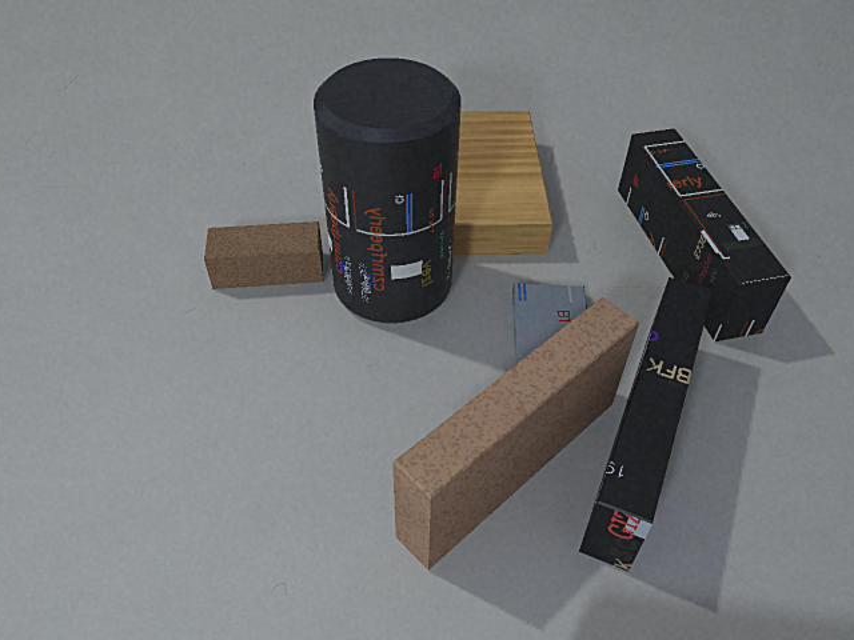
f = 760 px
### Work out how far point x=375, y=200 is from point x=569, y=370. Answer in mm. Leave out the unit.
114

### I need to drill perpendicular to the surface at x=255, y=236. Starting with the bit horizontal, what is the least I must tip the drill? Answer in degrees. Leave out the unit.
90

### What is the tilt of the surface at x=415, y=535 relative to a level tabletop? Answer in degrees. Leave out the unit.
90

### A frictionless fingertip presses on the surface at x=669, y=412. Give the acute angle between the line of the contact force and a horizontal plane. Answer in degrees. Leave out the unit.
90

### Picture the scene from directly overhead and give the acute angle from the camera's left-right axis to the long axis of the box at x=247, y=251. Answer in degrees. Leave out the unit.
6

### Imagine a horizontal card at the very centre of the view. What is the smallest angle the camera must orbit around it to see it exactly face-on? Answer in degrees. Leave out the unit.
42

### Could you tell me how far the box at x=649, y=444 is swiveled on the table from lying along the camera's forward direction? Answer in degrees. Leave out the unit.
23

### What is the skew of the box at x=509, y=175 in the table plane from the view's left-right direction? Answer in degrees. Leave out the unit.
89

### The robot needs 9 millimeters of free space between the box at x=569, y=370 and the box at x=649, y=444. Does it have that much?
no

